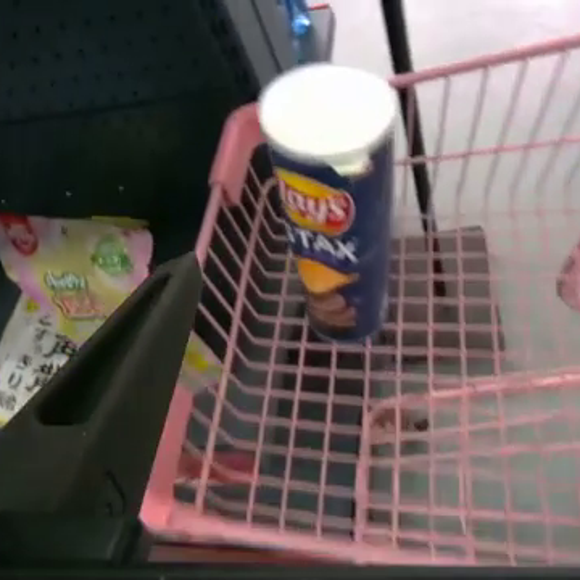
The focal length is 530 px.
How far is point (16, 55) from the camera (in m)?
0.492
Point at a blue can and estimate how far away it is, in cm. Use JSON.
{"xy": [332, 166], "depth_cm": 25.6}
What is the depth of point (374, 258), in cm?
33.7
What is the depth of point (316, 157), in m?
0.252
